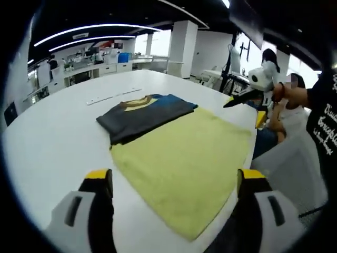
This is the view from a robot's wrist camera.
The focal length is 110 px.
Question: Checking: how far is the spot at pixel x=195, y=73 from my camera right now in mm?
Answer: 4975

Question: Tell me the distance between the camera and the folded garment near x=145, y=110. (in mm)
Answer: 370

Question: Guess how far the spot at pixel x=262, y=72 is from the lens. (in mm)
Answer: 211

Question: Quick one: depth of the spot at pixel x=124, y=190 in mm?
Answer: 152

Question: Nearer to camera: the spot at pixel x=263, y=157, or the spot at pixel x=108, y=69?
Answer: spot at pixel x=263, y=157

